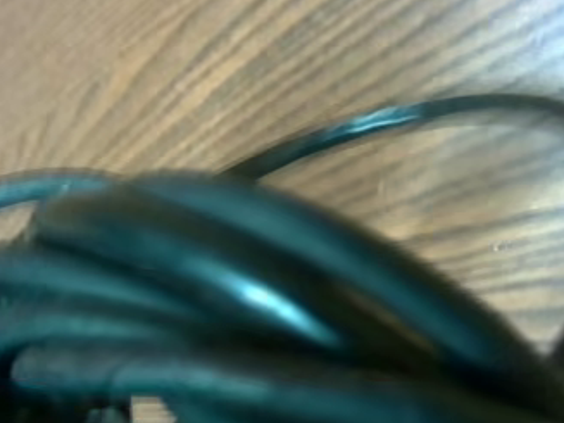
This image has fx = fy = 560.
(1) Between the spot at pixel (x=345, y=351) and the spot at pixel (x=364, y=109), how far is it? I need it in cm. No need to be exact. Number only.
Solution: 15
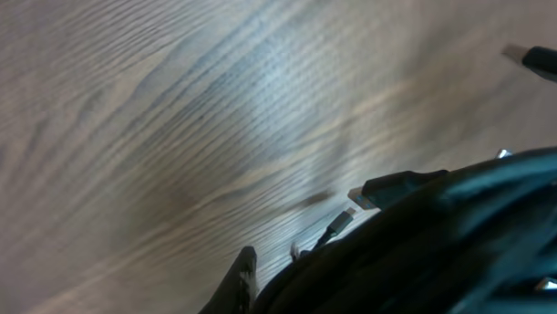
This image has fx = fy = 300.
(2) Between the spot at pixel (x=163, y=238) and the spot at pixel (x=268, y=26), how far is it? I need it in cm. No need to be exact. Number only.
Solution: 20
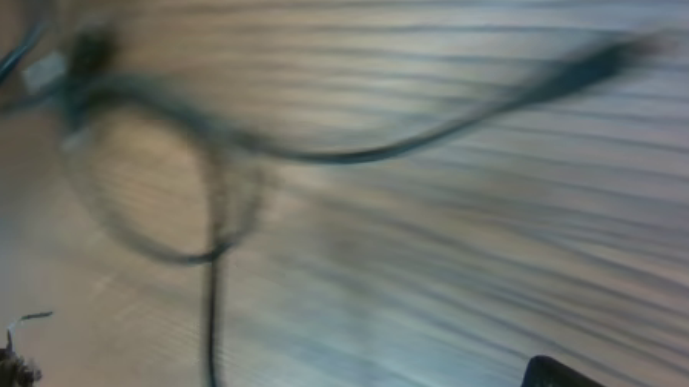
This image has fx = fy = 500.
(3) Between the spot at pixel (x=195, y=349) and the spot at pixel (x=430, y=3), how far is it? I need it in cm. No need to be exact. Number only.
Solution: 18
